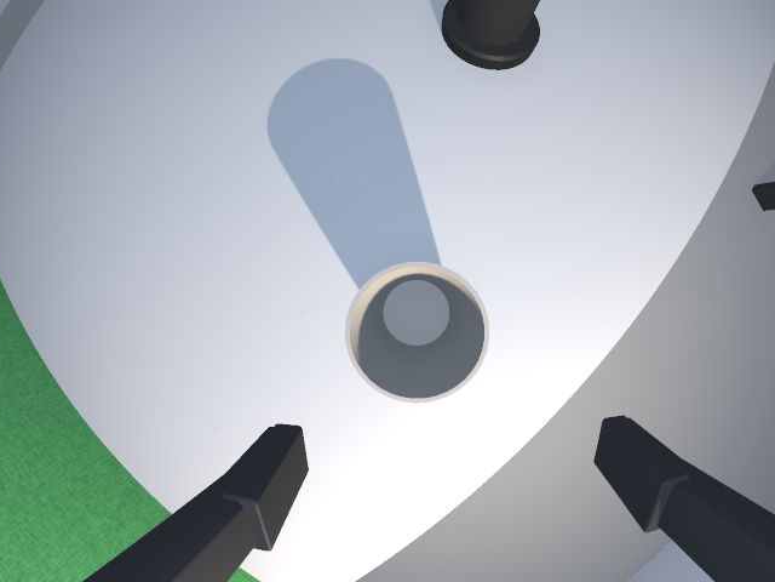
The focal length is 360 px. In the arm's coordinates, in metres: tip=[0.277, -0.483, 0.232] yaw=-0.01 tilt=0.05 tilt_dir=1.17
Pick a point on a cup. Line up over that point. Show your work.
Cup: pixel (417, 332)
Spot straight below the gripper: (429, 324)
Offset right in the image ≈ -0.010 m
Offset up in the image ≈ -0.007 m
Image right, in the arm's axes = (cos(yaw), sin(yaw)) = (cos(-0.01), sin(-0.01)) = (1.000, -0.010)
Image up, in the arm's axes = (-sin(yaw), cos(yaw)) = (0.010, 1.000)
Move = offset right * image right + offset up * image up = -0.010 * (1.000, -0.010) + (-0.007) * (0.010, 1.000) = (-0.010, -0.007) m
Goal = tip + move = (0.277, -0.483) + (-0.010, -0.007) = (0.267, -0.490) m
Length of the move = sqrt((-0.010)^2 + (-0.007)^2) = 0.012 m
Already lined up (within 0.02 m)? 0.012 < 0.02, so yes
